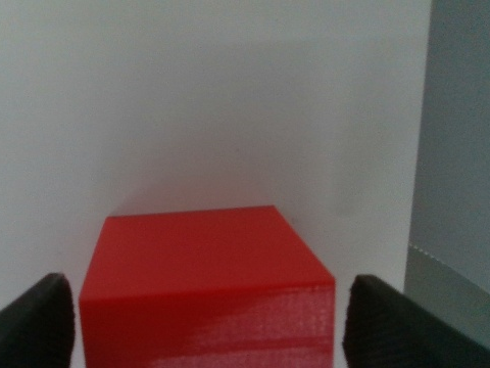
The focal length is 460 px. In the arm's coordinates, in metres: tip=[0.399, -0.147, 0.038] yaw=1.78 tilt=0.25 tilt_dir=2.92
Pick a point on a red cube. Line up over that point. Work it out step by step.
Red cube: at (202, 276)
Going straight down, the gripper lands at: (208, 310)
Offset right in the picture ≈ -0.005 m
Offset up in the picture ≈ 0.015 m
Picture right, in the arm's axes = (cos(yaw), sin(yaw)) = (cos(1.78), sin(1.78)) = (-0.208, 0.978)
Picture up, in the arm's axes = (-sin(yaw), cos(yaw)) = (-0.978, -0.208)
Move = offset right * picture right + offset up * picture up = -0.005 * (-0.208, 0.978) + 0.015 * (-0.978, -0.208) = (-0.014, -0.008) m
New position = tip + move = (0.399, -0.147) + (-0.014, -0.008) = (0.385, -0.155) m
Distance to move = sqrt((-0.014)^2 + (-0.008)^2) = 0.016 m
Lined up to begin with (within 0.02 m)? 0.016 < 0.02, so yes
